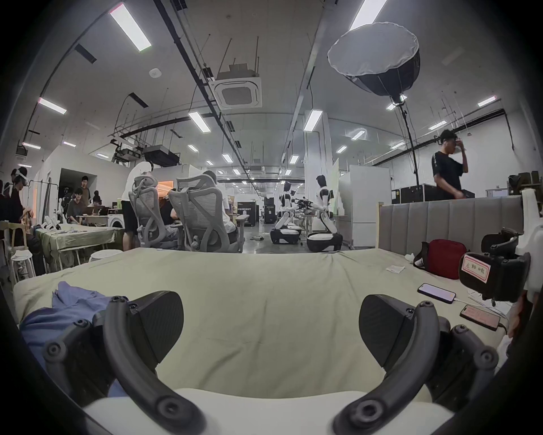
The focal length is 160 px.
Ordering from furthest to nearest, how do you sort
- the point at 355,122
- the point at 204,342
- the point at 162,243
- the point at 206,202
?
the point at 355,122
the point at 162,243
the point at 206,202
the point at 204,342

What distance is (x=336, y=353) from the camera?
0.23 m

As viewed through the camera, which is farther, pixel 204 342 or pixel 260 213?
pixel 260 213

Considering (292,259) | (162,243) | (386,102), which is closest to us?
(292,259)

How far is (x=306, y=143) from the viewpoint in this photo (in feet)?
19.06

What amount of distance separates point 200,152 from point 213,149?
0.66 metres

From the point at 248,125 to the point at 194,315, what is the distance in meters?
7.21

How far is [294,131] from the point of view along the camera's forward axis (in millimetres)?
6208

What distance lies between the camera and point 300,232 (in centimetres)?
417.2

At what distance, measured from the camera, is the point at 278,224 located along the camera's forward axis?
397.2 cm

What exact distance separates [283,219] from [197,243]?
293.5 centimetres

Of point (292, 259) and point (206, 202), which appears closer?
point (292, 259)

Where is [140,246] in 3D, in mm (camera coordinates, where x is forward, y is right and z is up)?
(1328, -1401, -300)

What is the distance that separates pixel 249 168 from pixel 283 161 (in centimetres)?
172.7

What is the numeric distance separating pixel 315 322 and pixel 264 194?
7274 millimetres

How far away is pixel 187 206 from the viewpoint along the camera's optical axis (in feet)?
3.58

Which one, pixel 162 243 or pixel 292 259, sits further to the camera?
pixel 162 243

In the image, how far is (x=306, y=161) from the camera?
5.85 meters

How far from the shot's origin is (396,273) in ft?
1.86

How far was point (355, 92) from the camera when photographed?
3.89m

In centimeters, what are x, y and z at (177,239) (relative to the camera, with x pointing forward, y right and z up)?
(157.9, -104.2, -23.6)

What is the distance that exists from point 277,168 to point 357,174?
5343mm

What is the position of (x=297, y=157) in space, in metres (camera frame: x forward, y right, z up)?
(6.787, 1.139, 2.701)
